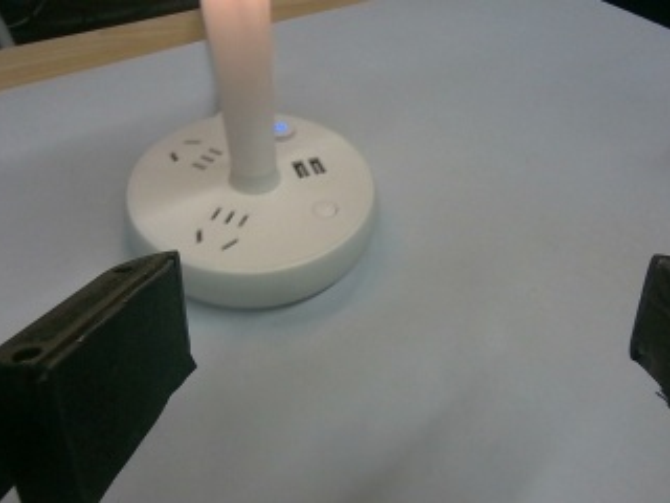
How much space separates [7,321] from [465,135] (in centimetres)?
27.4

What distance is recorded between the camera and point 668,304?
0.073 metres

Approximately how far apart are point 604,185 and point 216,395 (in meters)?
0.262

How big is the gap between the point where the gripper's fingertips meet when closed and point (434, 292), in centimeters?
11.1

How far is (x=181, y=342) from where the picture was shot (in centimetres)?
8.6

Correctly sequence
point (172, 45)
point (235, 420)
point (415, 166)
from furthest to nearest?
point (172, 45), point (415, 166), point (235, 420)

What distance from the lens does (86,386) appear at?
65mm

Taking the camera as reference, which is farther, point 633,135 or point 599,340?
point 633,135

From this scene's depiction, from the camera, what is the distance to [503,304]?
0.215 metres

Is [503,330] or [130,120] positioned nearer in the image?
[503,330]

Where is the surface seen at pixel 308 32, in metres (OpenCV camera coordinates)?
(-0.022, -0.187, 0.388)

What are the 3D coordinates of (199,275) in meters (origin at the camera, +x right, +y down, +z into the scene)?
(-0.054, 0.010, 0.187)

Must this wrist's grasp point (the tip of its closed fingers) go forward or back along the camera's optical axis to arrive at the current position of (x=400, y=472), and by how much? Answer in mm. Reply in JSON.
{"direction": "forward", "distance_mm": 51}

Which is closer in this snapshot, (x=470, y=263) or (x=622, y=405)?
(x=622, y=405)

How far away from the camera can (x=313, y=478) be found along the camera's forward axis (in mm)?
160

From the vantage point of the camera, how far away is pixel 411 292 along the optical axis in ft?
0.711

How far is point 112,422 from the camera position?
7.0cm

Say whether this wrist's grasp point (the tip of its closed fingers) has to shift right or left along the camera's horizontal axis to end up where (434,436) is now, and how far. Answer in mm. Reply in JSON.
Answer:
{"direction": "right", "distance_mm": 20}

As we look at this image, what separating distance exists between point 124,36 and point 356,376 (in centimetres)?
34.1

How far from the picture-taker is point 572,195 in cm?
27.3

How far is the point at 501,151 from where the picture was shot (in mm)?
297

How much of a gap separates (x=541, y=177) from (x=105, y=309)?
0.277 m

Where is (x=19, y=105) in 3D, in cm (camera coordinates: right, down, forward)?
(-19.4, -9.0, 29.1)

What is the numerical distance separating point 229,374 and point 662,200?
0.282m

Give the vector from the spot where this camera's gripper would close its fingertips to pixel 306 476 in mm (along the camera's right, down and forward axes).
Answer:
(-28, 73, 49)

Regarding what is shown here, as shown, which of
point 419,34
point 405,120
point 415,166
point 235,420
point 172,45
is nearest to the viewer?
point 235,420

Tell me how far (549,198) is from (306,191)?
0.155 m
